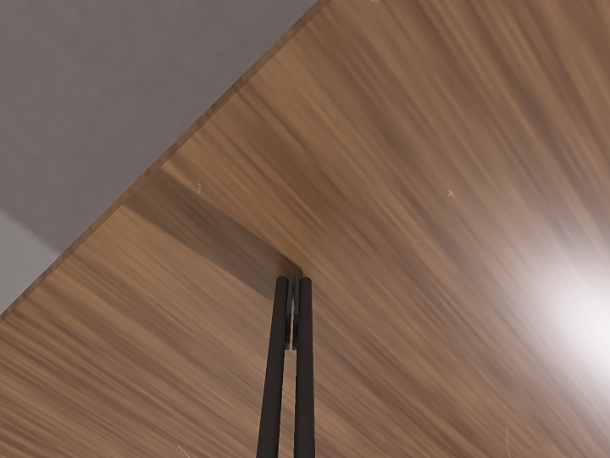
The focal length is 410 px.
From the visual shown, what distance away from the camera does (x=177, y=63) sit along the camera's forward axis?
0.825 metres

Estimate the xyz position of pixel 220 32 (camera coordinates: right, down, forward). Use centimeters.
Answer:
(-16.4, -38.3, 80.0)

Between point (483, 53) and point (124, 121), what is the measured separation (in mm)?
908

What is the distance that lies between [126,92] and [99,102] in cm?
6.4

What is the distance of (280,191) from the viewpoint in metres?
0.113

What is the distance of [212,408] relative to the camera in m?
0.152

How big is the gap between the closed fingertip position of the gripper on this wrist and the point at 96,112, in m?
0.901

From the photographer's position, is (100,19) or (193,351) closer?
(193,351)

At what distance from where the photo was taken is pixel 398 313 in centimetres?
13.2

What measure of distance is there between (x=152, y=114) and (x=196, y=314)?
0.838 meters

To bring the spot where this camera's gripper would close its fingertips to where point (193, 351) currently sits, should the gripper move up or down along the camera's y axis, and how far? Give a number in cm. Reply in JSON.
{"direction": "down", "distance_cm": 2.2}

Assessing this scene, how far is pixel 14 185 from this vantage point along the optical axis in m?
0.940

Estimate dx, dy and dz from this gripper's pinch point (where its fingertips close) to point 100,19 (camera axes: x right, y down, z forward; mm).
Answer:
(-390, -422, 662)

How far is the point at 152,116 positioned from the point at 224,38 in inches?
8.83

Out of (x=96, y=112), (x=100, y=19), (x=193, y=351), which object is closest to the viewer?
(x=193, y=351)

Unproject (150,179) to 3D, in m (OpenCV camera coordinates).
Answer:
(-0.042, -0.013, 0.111)

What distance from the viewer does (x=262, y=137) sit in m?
0.106

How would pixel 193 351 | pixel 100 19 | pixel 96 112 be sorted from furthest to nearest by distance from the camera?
pixel 96 112 > pixel 100 19 > pixel 193 351

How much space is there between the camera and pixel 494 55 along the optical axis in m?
0.098

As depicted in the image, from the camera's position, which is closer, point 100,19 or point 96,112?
point 100,19

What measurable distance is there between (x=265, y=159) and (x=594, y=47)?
0.083 m

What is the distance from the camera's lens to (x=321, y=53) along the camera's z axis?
0.097 metres

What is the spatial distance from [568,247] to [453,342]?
4.6cm

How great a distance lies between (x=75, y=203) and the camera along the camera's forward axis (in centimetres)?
96.2

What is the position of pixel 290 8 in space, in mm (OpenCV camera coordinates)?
(-28, -419, 782)
